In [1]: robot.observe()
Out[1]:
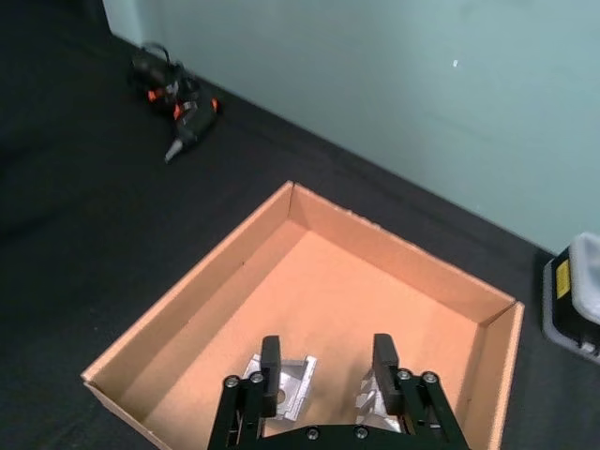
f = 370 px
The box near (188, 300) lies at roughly 24.2 centimetres from the camera.
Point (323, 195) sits 36.7 centimetres from the camera.
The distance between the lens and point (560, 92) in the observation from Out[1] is 50.8 centimetres.
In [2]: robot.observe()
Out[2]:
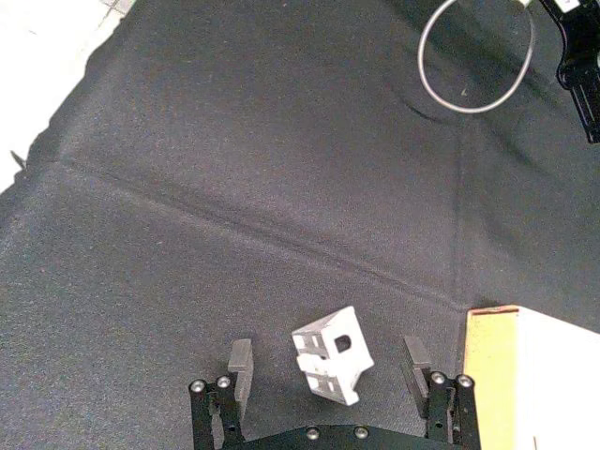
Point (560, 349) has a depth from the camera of 25.7 centimetres.
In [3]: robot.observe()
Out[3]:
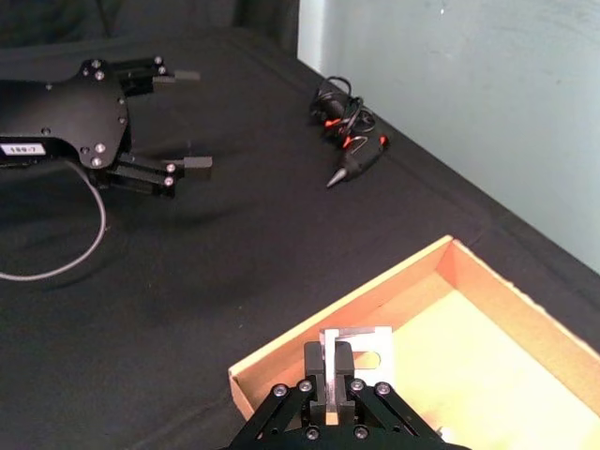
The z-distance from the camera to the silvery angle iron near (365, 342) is 15.7 centimetres.
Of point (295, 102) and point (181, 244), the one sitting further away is point (295, 102).
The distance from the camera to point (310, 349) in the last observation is 15.1 centimetres.
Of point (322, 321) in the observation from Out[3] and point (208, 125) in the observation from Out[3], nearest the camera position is point (322, 321) in the observation from Out[3].
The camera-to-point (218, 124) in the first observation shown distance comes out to 41.9 centimetres.
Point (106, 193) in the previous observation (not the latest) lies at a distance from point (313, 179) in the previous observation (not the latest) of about 12.2 centimetres.
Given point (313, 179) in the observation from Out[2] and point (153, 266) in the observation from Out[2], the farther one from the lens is point (313, 179) in the observation from Out[2].
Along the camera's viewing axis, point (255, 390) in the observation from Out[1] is 13.3 centimetres out.
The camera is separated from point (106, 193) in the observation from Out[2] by 19.0 centimetres.
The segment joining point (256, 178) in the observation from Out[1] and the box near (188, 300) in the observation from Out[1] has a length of 16.2 centimetres.
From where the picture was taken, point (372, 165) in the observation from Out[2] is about 26.6 centimetres away.
